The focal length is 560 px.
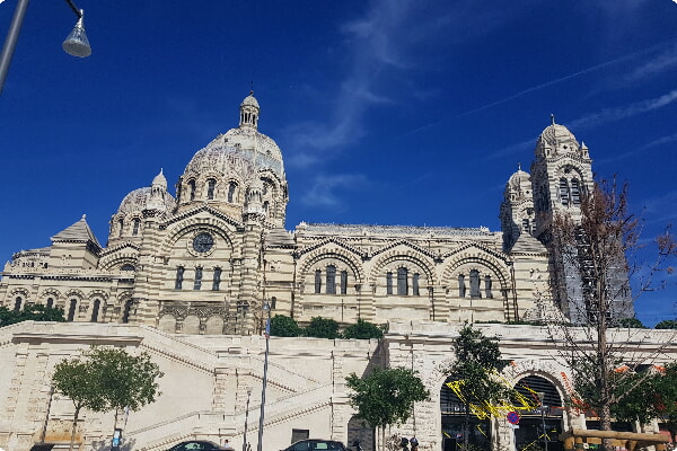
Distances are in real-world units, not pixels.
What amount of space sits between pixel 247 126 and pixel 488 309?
34.3 m

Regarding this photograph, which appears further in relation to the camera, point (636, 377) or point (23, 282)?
point (23, 282)

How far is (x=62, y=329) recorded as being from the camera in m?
33.5

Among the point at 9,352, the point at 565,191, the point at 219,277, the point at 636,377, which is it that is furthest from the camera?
the point at 565,191

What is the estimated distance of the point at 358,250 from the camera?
1866 inches

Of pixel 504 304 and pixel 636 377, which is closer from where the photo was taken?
pixel 636 377

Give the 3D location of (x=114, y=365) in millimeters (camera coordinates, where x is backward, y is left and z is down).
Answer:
(-27547, 11047, 6929)

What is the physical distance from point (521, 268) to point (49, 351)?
117 feet

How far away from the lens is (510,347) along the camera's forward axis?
3123 cm

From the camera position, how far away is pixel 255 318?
4262 cm

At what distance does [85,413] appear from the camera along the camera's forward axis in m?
31.0

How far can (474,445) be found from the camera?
27875 millimetres

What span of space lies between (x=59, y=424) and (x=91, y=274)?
19.0 m

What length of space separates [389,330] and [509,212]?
4050 cm

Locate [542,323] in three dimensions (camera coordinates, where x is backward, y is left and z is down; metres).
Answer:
(-38.06, -13.88, 6.65)

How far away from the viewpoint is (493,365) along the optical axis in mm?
28328

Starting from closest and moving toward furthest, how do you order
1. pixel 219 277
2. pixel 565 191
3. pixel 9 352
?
1. pixel 9 352
2. pixel 219 277
3. pixel 565 191

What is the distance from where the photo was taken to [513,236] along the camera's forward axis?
6350 cm

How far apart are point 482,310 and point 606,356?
26560 mm

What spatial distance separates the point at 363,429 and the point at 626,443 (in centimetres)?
1712

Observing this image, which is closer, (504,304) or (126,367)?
(126,367)

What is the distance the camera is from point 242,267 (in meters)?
42.8

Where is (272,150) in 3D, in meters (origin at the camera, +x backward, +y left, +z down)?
(-61.00, 7.21, -8.20)
